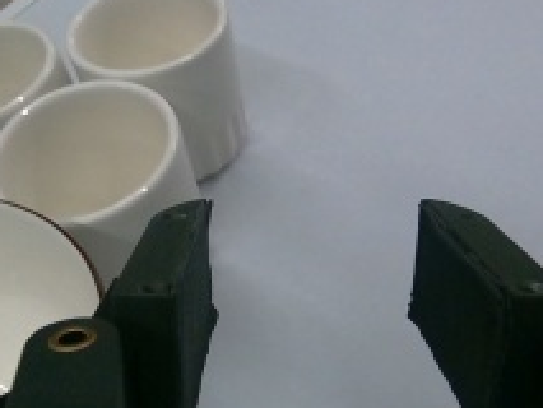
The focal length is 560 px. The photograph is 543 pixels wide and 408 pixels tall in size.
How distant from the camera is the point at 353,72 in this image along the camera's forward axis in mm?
289

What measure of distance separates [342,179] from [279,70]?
0.081 m

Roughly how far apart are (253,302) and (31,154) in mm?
98

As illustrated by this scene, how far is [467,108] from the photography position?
26.7 centimetres

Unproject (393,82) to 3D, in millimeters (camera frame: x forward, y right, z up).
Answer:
(282, 62, 61)

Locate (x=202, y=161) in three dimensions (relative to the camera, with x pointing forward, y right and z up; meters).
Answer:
(0.242, -0.030, 0.018)

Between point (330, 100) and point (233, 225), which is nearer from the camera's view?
point (233, 225)

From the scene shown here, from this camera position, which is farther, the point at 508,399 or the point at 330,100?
the point at 330,100

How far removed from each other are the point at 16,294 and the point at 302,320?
0.101 meters

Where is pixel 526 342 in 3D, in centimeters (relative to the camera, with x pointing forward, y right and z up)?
(7.1, 3.3, -1.8)

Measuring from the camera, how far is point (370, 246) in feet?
0.742

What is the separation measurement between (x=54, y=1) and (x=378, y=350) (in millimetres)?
298

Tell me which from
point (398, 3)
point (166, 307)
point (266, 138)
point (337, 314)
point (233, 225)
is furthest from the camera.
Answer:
point (398, 3)

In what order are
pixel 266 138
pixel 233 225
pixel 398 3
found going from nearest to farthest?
pixel 233 225
pixel 266 138
pixel 398 3

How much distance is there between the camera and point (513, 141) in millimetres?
252

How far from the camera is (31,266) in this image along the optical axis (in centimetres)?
15.2

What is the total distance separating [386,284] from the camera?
0.706ft

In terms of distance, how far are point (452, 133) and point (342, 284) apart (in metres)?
0.095

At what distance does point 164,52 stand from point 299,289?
0.404ft

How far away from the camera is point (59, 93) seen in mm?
195

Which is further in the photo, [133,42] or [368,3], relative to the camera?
[368,3]

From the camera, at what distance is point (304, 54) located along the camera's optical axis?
0.987ft

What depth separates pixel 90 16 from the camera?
8.88 inches
